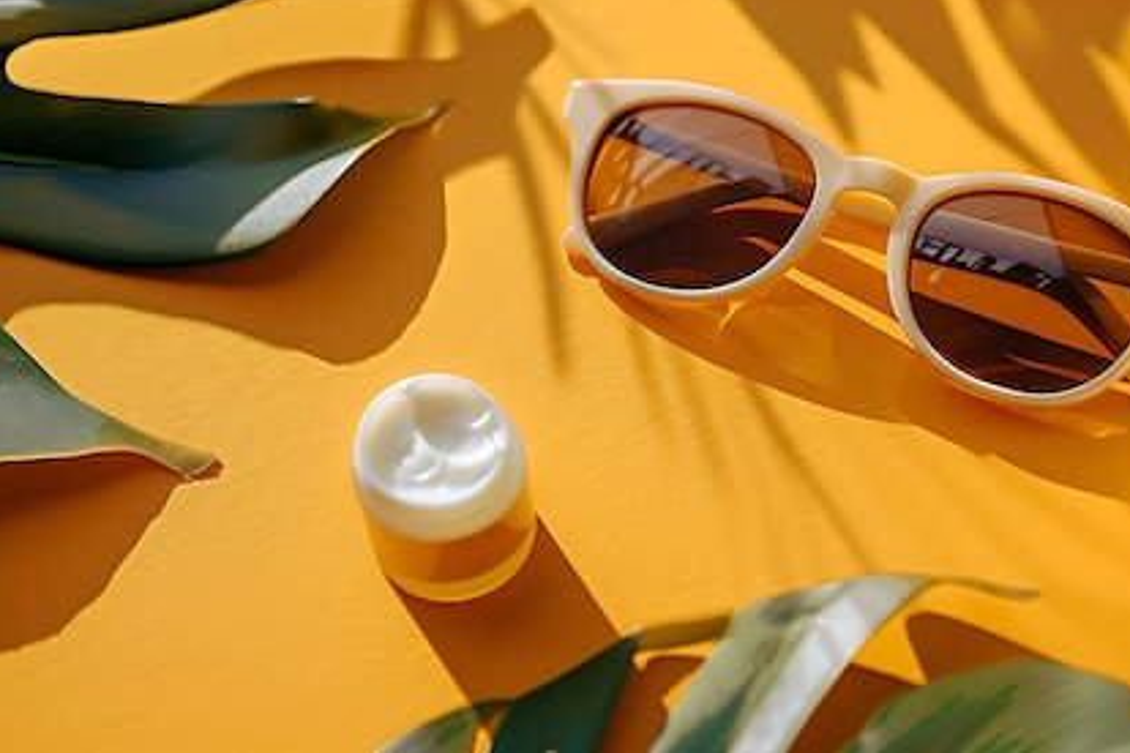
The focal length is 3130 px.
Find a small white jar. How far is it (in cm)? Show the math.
Location: (443, 489)
Edges: (416, 377), (470, 598)
Size in pixels = sqrt((470 - 416)**2 + (598 - 377)**2) = 228 px
Physical size ~ 4.7 cm
Depth = focal length * physical size / size in pixels = 3130 * 4.7 / 228 = 64.5 cm
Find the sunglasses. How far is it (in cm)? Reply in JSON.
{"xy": [945, 244], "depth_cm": 69.6}
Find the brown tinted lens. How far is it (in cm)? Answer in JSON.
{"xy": [1024, 290], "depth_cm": 69.4}
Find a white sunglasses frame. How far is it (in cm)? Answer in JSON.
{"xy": [913, 205], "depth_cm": 69.8}
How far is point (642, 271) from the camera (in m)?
0.704
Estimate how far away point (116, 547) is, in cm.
66.0
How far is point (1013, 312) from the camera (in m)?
0.692
